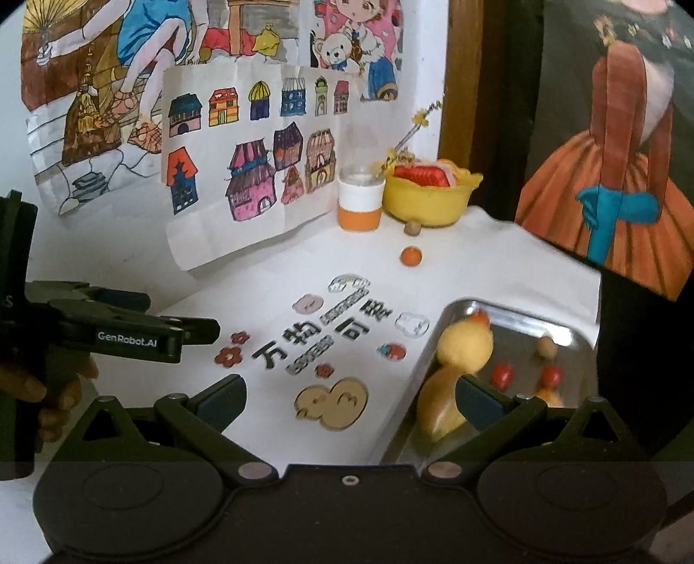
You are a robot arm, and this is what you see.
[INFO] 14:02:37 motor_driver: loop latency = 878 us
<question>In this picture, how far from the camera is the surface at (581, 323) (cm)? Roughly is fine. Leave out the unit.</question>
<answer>38</answer>
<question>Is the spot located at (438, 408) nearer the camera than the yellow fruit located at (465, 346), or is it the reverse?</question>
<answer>spot located at (438, 408)</answer>
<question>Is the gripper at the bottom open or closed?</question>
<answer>The gripper is open.</answer>
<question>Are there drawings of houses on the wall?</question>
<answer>Yes, several colourful ones.</answer>
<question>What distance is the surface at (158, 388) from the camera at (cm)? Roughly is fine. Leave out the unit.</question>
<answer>29</answer>
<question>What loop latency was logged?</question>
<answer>The logged loop latency was 878 us.</answer>
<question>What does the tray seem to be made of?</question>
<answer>The tray seems to be made of shiny metal.</answer>
